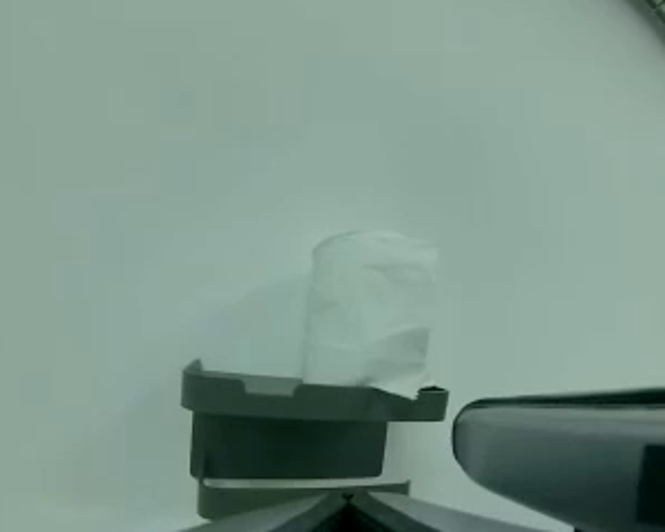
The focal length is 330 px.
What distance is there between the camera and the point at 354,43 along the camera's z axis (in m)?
0.335

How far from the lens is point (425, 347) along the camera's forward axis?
17.5 cm

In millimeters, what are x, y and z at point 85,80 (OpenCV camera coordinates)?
(-217, -175, 251)

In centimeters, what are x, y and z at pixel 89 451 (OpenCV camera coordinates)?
(-19.1, 13.4, 19.8)

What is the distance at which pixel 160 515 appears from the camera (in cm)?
20.2

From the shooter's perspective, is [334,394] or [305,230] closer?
[334,394]

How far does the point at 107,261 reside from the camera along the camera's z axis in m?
0.231

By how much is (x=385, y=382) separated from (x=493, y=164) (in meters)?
0.300

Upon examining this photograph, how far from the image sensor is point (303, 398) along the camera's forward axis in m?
0.166

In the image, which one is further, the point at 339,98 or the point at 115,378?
the point at 339,98

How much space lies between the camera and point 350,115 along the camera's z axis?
314mm

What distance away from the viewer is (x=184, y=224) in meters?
0.254

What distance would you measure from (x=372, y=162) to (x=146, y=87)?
0.212m

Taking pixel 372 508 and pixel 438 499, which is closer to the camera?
pixel 372 508

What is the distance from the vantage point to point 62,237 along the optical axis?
224 mm

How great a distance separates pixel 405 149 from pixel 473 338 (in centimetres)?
20.0

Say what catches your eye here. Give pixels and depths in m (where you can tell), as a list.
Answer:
- roll (370, 310): 0.186 m
- holder (299, 422)

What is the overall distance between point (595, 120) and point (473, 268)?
39.9 centimetres
